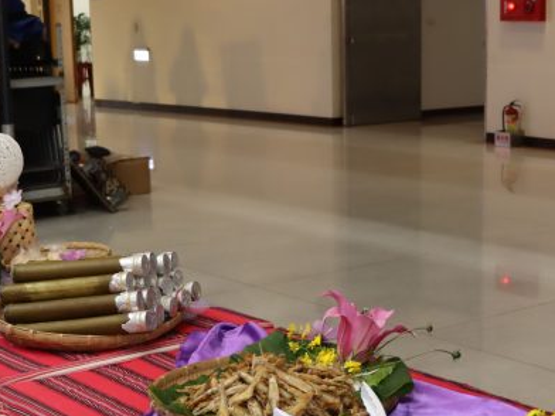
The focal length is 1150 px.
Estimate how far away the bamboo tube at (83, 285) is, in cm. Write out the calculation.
Opposite edges: (0, 295), (150, 278)
Physical size: about 32.6 cm
Size in pixels = sqrt((150 - 0)^2 + (295 - 278)^2) = 151 px
Distance = focal length * physical size / size in pixels = 1150 * 32.6 / 151 = 248.3 cm
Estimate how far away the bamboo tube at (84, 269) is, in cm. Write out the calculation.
Opposite edges: (11, 272), (159, 262)
Physical size: about 32.2 cm
Size in pixels = sqrt((159 - 11)^2 + (272 - 262)^2) = 148 px
Distance = focal length * physical size / size in pixels = 1150 * 32.2 / 148 = 250.2 cm
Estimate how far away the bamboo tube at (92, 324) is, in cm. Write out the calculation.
Opposite edges: (22, 327), (164, 311)
Physical size: about 30.2 cm
Size in pixels = sqrt((164 - 22)^2 + (327 - 311)^2) = 143 px
Distance = focal length * physical size / size in pixels = 1150 * 30.2 / 143 = 242.9 cm
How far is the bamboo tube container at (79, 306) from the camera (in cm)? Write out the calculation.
Opposite edges: (3, 315), (156, 298)
Physical size: about 33.0 cm
Size in pixels = sqrt((156 - 3)^2 + (315 - 298)^2) = 154 px
Distance = focal length * physical size / size in pixels = 1150 * 33.0 / 154 = 246.4 cm
